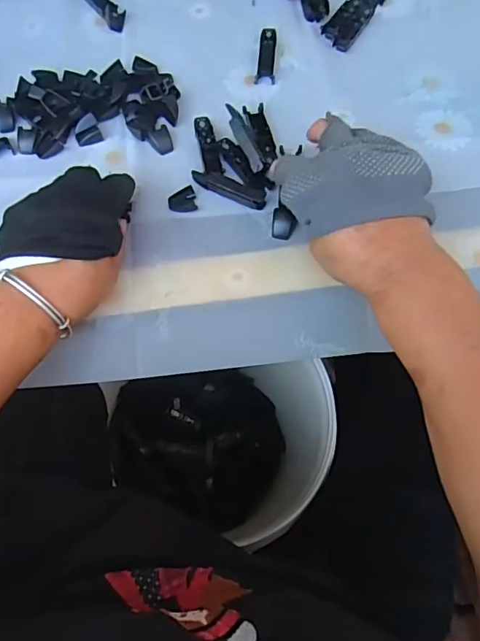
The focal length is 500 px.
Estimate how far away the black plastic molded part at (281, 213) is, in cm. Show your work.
Endpoints: (279, 189), (272, 237)
Real size ~ 3.9 cm
Size in pixels = sqrt((279 - 272)**2 + (237 - 189)**2) = 49 px
Distance from the camera = focal length * real size / size in pixels = 500 * 3.9 / 49 = 39.8 cm
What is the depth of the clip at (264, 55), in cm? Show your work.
Endpoints: (268, 27), (265, 78)
Real size ~ 4.8 cm
Size in pixels = sqrt((268 - 265)**2 + (78 - 27)**2) = 51 px
Distance from the camera = focal length * real size / size in pixels = 500 * 4.8 / 51 = 47.1 cm
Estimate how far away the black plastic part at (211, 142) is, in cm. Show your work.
Endpoints: (201, 116), (215, 174)
Real size ~ 5.1 cm
Size in pixels = sqrt((215 - 201)**2 + (174 - 116)**2) = 60 px
Distance from the camera = focal length * real size / size in pixels = 500 * 5.1 / 60 = 42.5 cm
